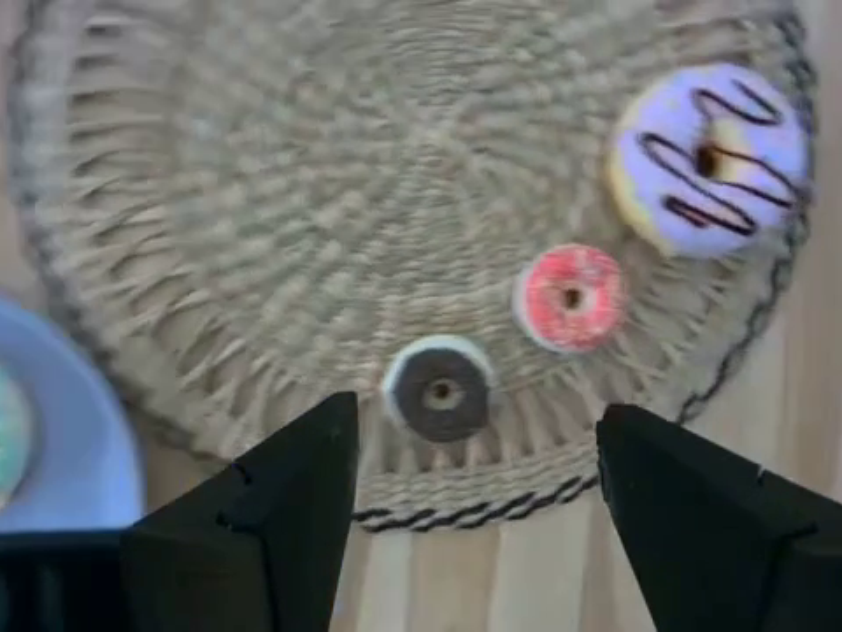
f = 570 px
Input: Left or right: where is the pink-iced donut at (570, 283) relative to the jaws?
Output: Right, as far as I can tell.
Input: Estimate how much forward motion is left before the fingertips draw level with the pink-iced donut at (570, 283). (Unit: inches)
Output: Approximately 5.8 in.
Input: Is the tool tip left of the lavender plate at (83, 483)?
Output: no
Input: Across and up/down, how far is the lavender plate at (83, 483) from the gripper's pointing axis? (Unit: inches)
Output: Go 6.9 in left and 4.2 in down.
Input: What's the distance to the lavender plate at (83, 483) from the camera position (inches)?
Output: Approximately 10.4 in.
